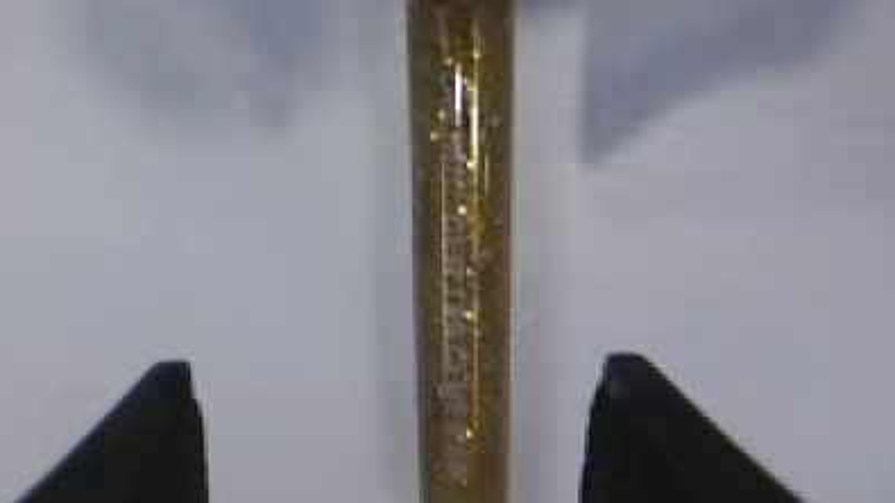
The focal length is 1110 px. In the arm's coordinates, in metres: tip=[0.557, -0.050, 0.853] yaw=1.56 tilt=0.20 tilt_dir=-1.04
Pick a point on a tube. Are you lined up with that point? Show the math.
Tube: at (461, 132)
Going straight down, the gripper lands at: (430, 205)
Error right in the image ~ 0.004 m
Error up in the image ~ 0.011 m
Image right, in the arm's axes = (cos(yaw), sin(yaw)) = (cos(1.56), sin(1.56)) = (0.011, 1.000)
Image up, in the arm's axes = (-sin(yaw), cos(yaw)) = (-1.000, 0.011)
Move = error right * image right + error up * image up = 0.004 * (0.011, 1.000) + 0.011 * (-1.000, 0.011) = (-0.011, 0.004) m
Target = tip + move = (0.557, -0.050) + (-0.011, 0.004) = (0.546, -0.046) m
Length of the move = sqrt((-0.011)**2 + 0.004**2) = 0.012 m
Lined up (within 0.02 m)? 0.012 < 0.02, so yes
